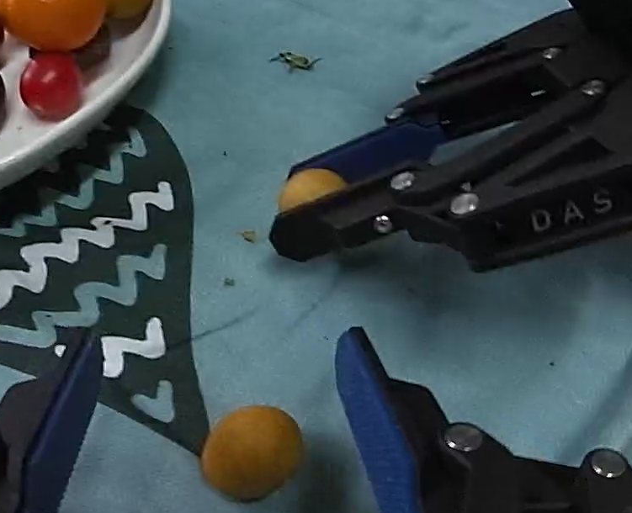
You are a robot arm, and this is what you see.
**Question:** From the viewpoint of this shot, is the surface at 609,120 under 200 mm away? Answer yes or no.
**Answer:** Yes.

**Question:** I'd like the distance from the camera to the surface at 438,97. In mm, please. A rough figure will do.
**Answer:** 178

**Question:** The surface at 303,318 and the surface at 341,44: which one is nearer to the camera?
**Answer:** surface at 303,318

**Question:** Would the surface at 466,117 be more than 90 mm from the camera in this shot? Answer yes or no.
**Answer:** Yes.

**Question:** How far does the surface at 145,208 lie from the point of view of this shot in mm? A rough figure will do.
**Answer:** 193

